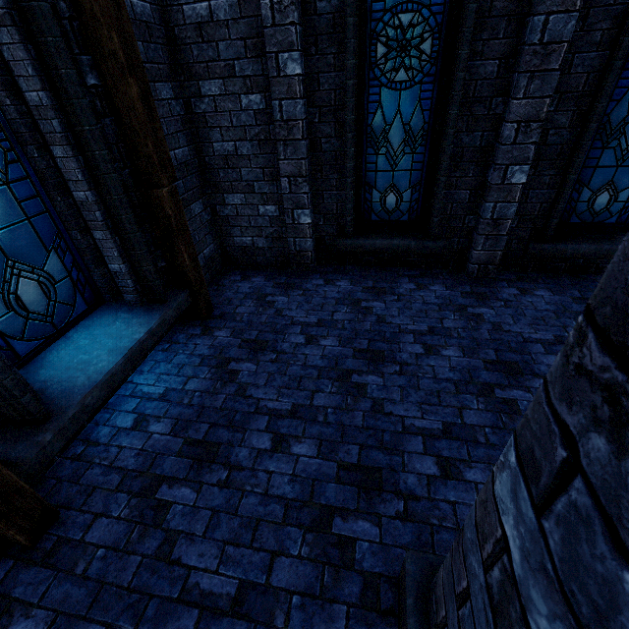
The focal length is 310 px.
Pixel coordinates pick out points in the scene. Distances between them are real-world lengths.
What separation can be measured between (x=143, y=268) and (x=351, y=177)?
317 cm

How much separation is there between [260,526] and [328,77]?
202 inches

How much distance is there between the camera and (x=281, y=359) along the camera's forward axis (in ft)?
12.8

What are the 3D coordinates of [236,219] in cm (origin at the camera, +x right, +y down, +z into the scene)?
(-135, -164, 543)

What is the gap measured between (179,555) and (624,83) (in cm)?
682

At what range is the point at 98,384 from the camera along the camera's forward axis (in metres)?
2.92

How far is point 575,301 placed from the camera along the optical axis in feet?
14.8

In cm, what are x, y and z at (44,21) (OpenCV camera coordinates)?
(-205, -222, 238)

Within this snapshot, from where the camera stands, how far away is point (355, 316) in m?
4.50

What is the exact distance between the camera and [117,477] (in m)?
2.80

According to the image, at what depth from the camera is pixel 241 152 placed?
4.76 m

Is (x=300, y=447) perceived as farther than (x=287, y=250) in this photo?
No

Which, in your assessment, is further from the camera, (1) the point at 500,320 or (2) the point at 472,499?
(1) the point at 500,320

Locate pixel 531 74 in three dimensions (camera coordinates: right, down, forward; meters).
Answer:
(2.47, -2.74, 3.59)

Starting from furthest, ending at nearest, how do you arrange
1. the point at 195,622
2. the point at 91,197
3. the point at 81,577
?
the point at 91,197
the point at 81,577
the point at 195,622

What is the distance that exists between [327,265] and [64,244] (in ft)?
12.5

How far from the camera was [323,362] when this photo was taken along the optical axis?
3.81 m

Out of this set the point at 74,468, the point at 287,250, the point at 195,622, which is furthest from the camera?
the point at 287,250

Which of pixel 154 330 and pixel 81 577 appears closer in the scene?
pixel 81 577

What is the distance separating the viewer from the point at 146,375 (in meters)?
3.79

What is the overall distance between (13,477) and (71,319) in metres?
1.72

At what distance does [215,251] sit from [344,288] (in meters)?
2.40

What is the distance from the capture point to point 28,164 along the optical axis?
293 centimetres
